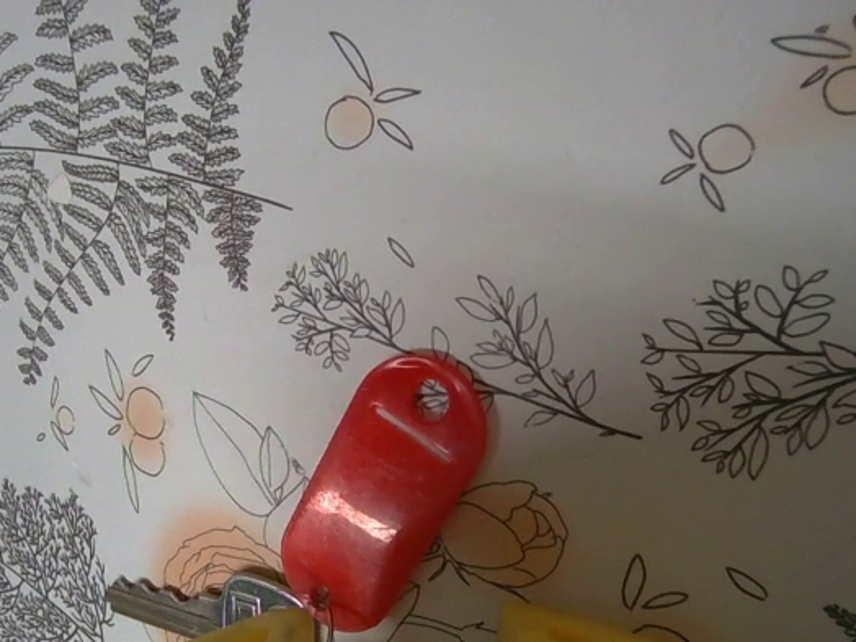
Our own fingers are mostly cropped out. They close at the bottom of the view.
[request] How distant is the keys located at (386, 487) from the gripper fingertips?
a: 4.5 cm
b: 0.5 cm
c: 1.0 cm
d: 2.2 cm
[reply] d
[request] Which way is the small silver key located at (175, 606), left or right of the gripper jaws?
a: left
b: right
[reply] a
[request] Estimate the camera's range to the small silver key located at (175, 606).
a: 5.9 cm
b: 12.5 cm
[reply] b
